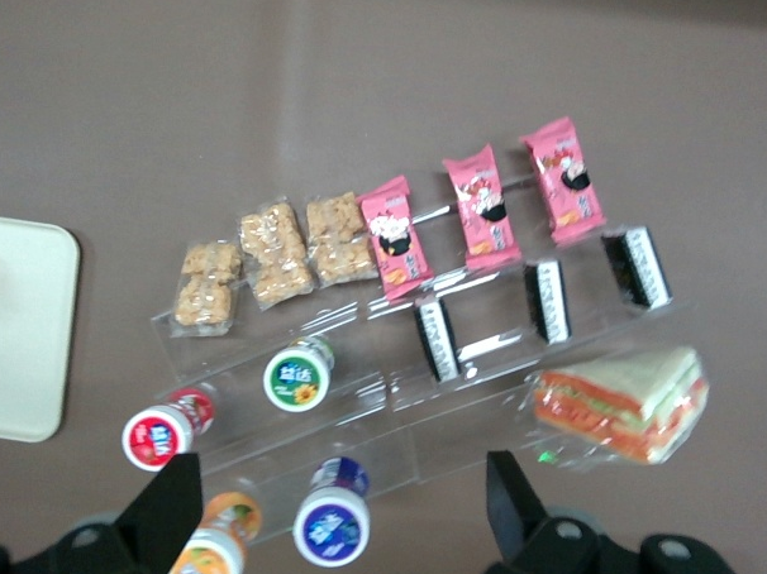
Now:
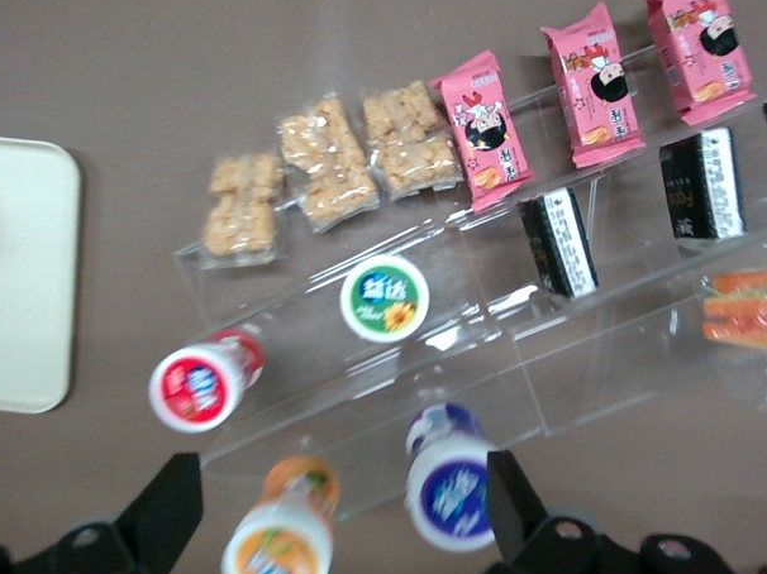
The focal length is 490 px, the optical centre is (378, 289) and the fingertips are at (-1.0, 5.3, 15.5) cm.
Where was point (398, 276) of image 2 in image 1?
[306, 365]
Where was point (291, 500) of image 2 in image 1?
[219, 526]
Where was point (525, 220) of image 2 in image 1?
[415, 317]
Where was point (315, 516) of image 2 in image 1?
[233, 539]
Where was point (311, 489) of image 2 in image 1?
[235, 519]
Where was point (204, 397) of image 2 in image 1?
[161, 446]
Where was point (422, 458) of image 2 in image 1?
[308, 500]
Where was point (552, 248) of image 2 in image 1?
[427, 344]
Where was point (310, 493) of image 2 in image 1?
[233, 522]
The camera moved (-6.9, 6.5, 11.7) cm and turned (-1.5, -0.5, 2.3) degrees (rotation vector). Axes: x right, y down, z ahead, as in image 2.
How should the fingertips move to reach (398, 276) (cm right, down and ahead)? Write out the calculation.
Same point in image 1: (306, 365)
Lens distortion: small
Corrected for the turn = (306, 365) rotated by (1.5, 0.5, -2.3) degrees = (313, 355)
Disparity in x = 313 - 398 = -85 px
Pixels from centre = 313 - 378 = -65 px
Depth = (focal length * move right - pixels from centre * move ahead) / disparity = (490 * (-6.9) - (-65) * 11.7) / (-85) = (-3381 - (-760.5)) / (-85) = -2620.5 / (-85) = 30.8 cm
Right of the camera = (x - centre x) * depth / focal length = (398 - 378) * 30.8 / 490 = 1.3 cm
Down from the camera = (y - centre y) * depth / focal length = (276 - 289) * 30.8 / 490 = -0.8 cm
From the fingertips = (right, down, depth) - fingertips = (1.3, -0.8, 30.8) - (-1.0, 5.3, 15.5) = (2.3, -6.1, 15.3) cm
Is that point where the fingertips would close? no
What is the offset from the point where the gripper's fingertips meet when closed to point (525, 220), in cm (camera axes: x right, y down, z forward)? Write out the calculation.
Same point in image 1: (415, 317)
Lens distortion: small
Corrected for the turn = (415, 317) rotated by (1.5, 0.5, -2.3) degrees = (420, 303)
Disparity in x = 420 - 525 = -105 px
Pixels from centre = 420 - 378 = 42 px
Depth = (focal length * move right - pixels from centre * move ahead) / disparity = (490 * (-6.9) - 42 * 11.7) / (-105) = (-3381 - 491.4) / (-105) = -3872.4 / (-105) = 36.9 cm
Right of the camera = (x - centre x) * depth / focal length = (525 - 378) * 36.9 / 490 = 11.1 cm
Down from the camera = (y - centre y) * depth / focal length = (220 - 289) * 36.9 / 490 = -5.2 cm
From the fingertips = (right, down, depth) - fingertips = (11.1, -5.2, 36.9) - (-1.0, 5.3, 15.5) = (12.1, -10.5, 21.4) cm
Is that point where the fingertips would close? no
